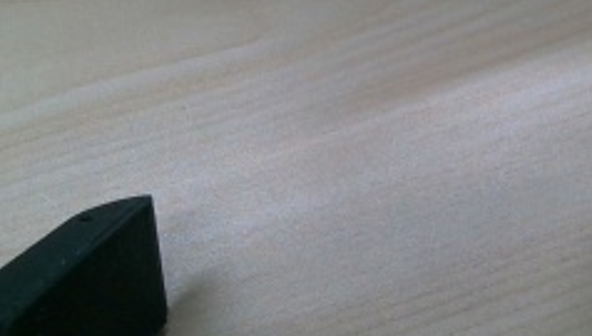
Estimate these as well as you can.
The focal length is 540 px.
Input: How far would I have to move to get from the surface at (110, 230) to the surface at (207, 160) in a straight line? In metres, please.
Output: approx. 0.064 m
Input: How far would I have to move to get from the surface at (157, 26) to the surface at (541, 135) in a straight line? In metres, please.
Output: approx. 0.120 m
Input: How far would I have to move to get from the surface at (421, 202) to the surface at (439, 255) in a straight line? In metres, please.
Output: approx. 0.015 m
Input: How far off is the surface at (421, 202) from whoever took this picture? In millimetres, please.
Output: approx. 135 mm
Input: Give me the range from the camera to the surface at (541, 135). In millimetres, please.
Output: approx. 140 mm
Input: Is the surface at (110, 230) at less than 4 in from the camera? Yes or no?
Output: yes
